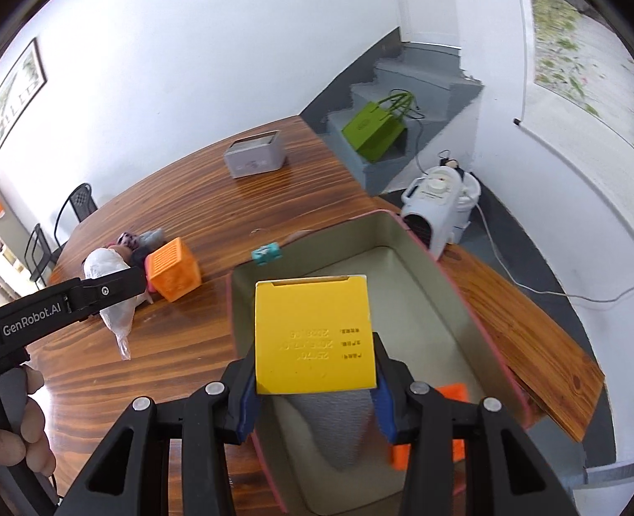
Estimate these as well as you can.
1. between the spot at [293, 311] and the spot at [268, 145] which is further from camera
The spot at [268, 145]
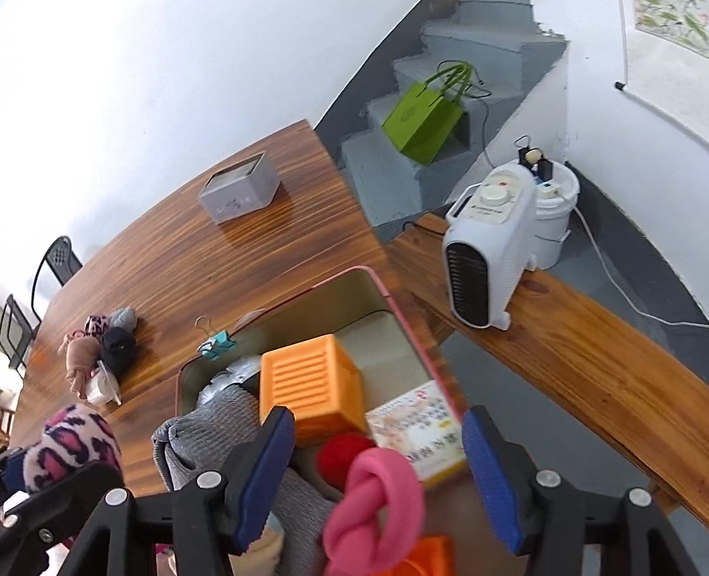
2. between the spot at [423, 380] and the spot at [273, 129] which is further from camera
The spot at [273, 129]
